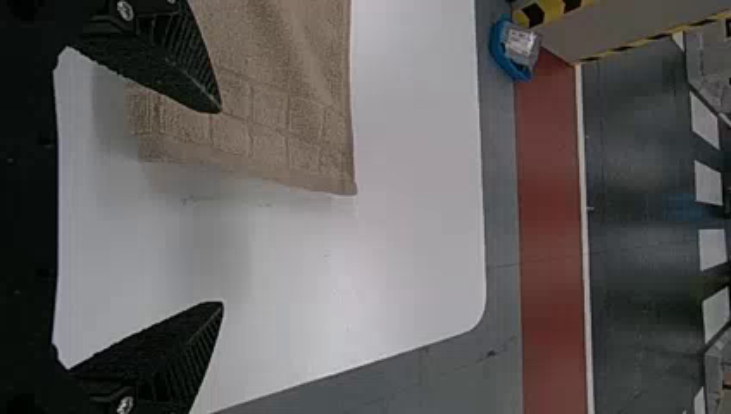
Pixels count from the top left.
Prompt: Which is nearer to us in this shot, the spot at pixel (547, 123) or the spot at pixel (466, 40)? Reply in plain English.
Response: The spot at pixel (547, 123) and the spot at pixel (466, 40) differ in depth, and the closer of them is the spot at pixel (466, 40).

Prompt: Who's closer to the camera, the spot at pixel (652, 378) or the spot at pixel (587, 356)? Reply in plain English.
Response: Weighing the spot at pixel (652, 378) against the spot at pixel (587, 356) for camera distance, the nearer is the spot at pixel (587, 356).

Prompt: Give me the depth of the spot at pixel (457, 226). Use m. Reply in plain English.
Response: The spot at pixel (457, 226) sits 0.41 m from the camera.

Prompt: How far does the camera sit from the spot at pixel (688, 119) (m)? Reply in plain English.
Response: The camera depth at the spot at pixel (688, 119) is 4.84 m.

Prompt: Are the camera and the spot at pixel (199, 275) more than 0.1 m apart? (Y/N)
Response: Y

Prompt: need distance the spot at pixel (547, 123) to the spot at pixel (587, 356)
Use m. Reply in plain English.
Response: The vector from the spot at pixel (547, 123) to the spot at pixel (587, 356) has a length of 1.56 m.

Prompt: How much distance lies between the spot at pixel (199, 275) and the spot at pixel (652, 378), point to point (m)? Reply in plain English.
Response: As the crow flies, the spot at pixel (199, 275) to the spot at pixel (652, 378) is 4.22 m.

